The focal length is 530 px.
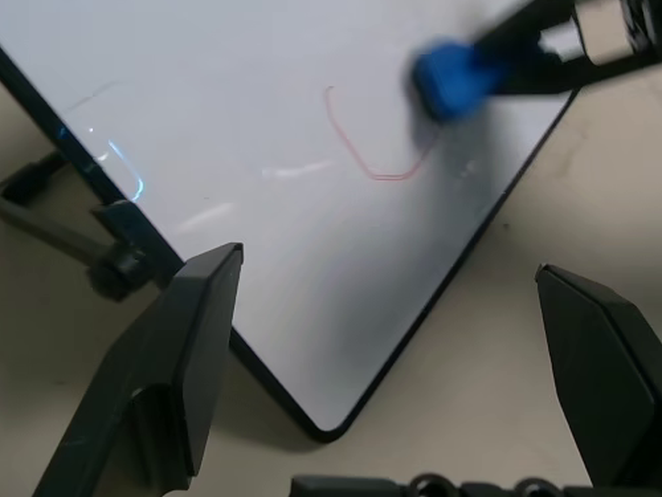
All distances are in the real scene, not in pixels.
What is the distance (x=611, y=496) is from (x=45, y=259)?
195 mm

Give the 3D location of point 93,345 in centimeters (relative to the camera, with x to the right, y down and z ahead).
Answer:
(-8.4, 3.4, 18.8)

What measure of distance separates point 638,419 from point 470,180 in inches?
6.78

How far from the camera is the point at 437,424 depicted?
207mm

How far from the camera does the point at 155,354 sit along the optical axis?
8.2 cm

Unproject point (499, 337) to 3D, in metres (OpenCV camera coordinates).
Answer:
(0.075, 0.040, 0.231)

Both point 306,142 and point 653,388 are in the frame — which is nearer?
point 653,388

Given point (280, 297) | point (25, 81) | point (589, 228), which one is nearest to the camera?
point (25, 81)

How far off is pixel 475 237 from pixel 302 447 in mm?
124

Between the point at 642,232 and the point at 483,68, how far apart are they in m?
0.128

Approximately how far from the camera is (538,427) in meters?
0.213

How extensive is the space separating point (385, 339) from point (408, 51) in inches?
4.52

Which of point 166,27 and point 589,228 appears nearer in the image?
point 166,27

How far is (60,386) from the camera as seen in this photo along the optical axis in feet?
0.591

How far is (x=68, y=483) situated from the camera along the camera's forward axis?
0.206ft

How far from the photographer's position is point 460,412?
21.1 centimetres

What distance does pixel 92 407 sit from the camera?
0.073 m

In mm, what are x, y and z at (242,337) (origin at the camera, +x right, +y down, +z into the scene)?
(-26, 27, 159)

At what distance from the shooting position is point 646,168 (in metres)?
0.292

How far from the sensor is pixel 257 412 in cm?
19.8

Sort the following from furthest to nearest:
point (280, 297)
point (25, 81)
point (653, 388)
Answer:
point (280, 297) → point (25, 81) → point (653, 388)

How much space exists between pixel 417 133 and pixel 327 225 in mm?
62

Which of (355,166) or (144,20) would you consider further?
(355,166)
